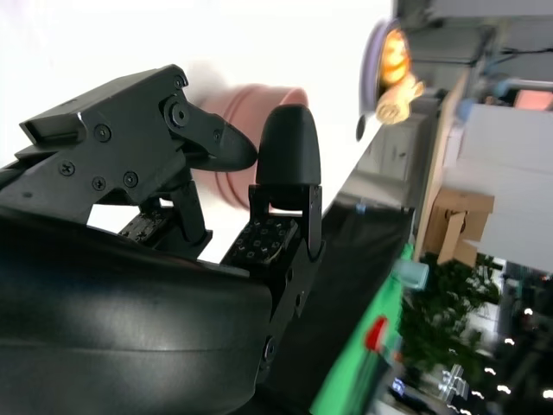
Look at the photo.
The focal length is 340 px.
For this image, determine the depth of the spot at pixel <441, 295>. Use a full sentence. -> Measured from the camera, the spot at pixel <441, 295> is 355 cm away.
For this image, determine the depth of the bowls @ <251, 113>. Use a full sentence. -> Measured from the camera, the bowls @ <251, 113> is 29 cm away.
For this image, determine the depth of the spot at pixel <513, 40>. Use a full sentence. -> Measured from the camera, the spot at pixel <513, 40> is 283 cm away.
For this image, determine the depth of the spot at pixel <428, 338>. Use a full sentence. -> Measured from the camera, the spot at pixel <428, 338> is 358 cm away.
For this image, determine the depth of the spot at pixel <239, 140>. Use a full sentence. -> Measured from the camera, the spot at pixel <239, 140> is 12 cm away.
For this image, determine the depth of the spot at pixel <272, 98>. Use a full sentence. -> Measured from the camera, the spot at pixel <272, 98> is 30 cm away.
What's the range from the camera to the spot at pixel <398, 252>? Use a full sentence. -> In this image, the depth of the spot at pixel <398, 252> is roughly 106 cm.
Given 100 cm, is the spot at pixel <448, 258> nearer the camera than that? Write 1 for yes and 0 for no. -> 0
